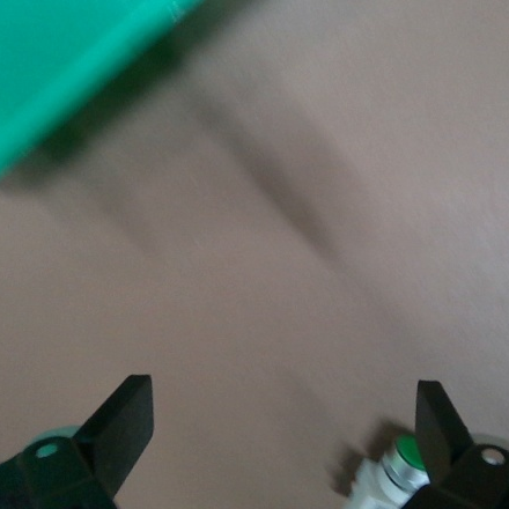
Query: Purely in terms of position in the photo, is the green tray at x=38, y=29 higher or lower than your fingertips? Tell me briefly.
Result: The green tray at x=38, y=29 is higher in the photo.
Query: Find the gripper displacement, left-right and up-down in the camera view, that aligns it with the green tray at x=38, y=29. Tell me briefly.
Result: Adjust 123 mm left and 157 mm up.
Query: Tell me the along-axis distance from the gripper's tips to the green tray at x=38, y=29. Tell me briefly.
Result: 65 mm from the fingertips.
